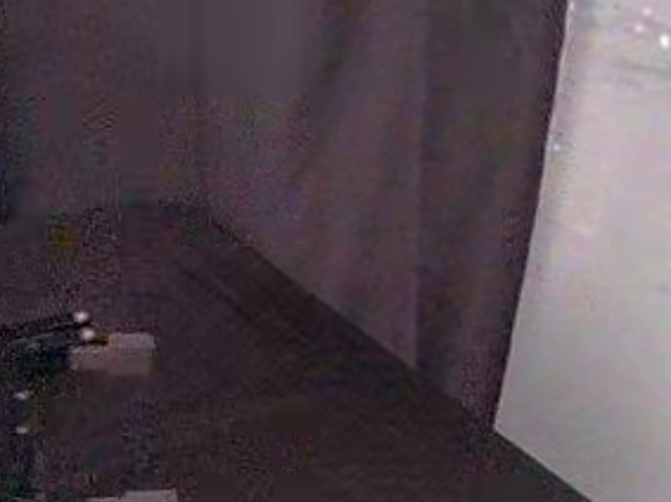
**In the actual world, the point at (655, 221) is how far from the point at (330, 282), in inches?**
12.2 in

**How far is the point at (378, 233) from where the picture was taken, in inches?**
36.2 in

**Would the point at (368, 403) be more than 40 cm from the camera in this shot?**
yes

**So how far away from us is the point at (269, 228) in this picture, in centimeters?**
90.6 cm

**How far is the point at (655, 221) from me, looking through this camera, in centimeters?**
81.1 cm

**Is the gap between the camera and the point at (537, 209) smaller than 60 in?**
yes

